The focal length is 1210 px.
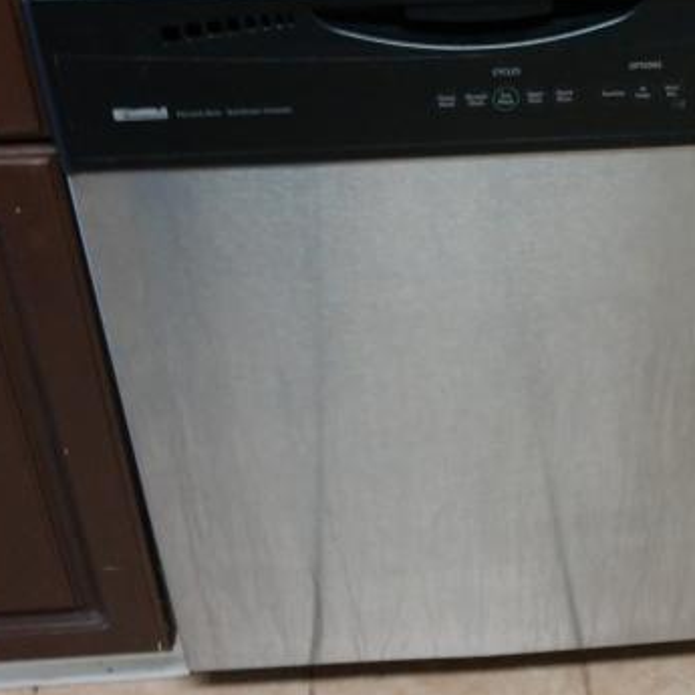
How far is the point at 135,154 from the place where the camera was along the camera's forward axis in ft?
2.79

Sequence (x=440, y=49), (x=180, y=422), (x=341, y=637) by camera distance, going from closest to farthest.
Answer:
1. (x=440, y=49)
2. (x=180, y=422)
3. (x=341, y=637)

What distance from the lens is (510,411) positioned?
3.28 ft

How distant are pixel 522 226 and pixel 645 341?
0.15m

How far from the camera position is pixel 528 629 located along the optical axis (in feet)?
3.95

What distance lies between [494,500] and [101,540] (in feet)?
1.15

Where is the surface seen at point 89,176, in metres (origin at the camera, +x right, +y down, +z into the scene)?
(-0.18, -0.12, 0.86)

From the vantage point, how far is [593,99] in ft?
2.70

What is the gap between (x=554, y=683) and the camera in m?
1.27

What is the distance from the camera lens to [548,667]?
1.29 metres

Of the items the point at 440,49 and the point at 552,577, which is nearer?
the point at 440,49

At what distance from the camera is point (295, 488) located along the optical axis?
3.46ft

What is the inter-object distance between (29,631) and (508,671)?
0.49 meters

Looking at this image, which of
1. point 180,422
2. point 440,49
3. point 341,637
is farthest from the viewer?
point 341,637

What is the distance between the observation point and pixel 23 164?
0.87m

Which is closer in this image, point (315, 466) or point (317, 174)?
point (317, 174)

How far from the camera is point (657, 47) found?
806 millimetres

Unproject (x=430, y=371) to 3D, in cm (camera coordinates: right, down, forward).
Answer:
(7, 2, 97)

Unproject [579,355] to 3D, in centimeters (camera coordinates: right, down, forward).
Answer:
(19, 1, 96)

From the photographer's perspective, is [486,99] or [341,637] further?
[341,637]

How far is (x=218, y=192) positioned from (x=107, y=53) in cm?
12

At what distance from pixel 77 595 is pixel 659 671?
23.8 inches

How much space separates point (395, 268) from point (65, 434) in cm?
32
